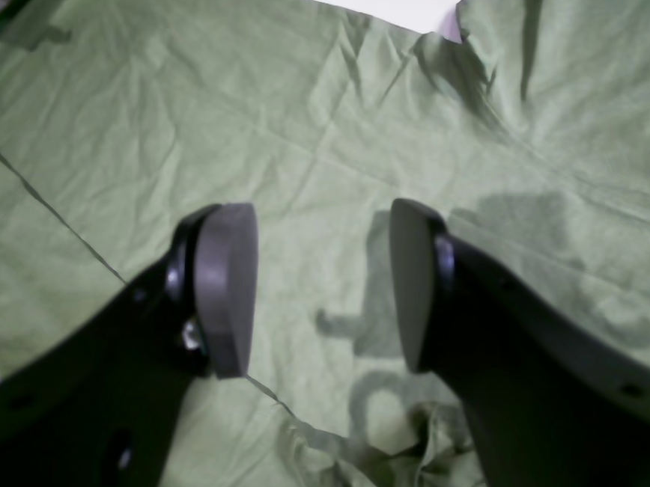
If you measured from the camera, would point 490,138 or point 147,139 be closer?
Answer:
point 490,138
Report the depth value at point 481,67. Roughly is fine.
Answer:
25 centimetres
Point 570,40 is how far from the camera? Roughly is fine.
Answer:
26 centimetres
From where this photo was taken, how far away is point 359,217? Roughly is fine.
Answer:
26 centimetres
How much distance separates the camera from point 204,337? Roughly is fine.
Answer:
9 centimetres
